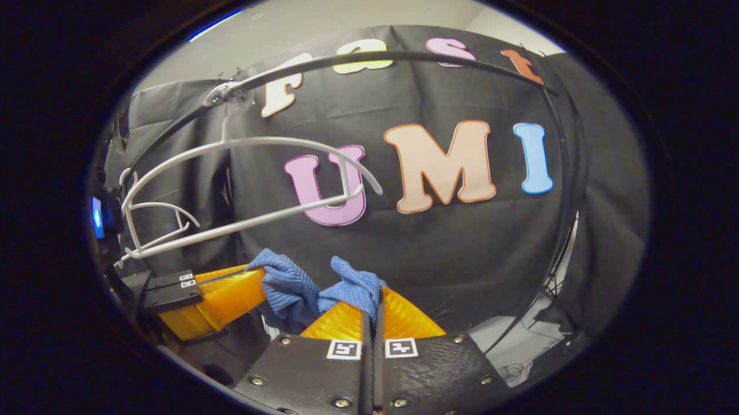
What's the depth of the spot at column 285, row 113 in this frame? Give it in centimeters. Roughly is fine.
58 centimeters
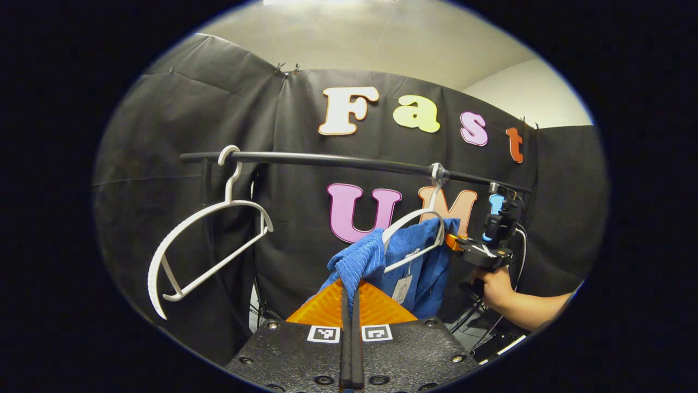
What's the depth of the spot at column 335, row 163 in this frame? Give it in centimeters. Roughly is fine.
23 centimeters
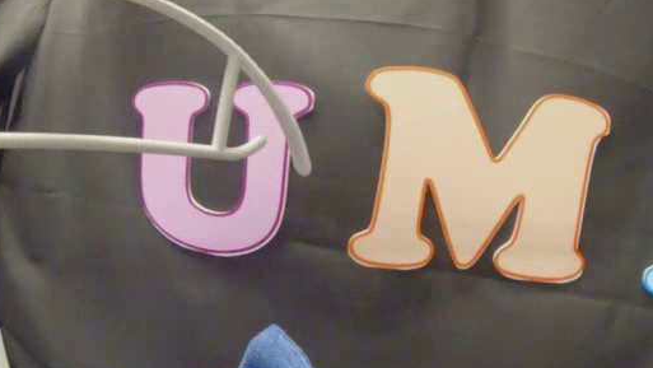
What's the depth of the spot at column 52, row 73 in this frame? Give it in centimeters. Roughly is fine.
65 centimeters
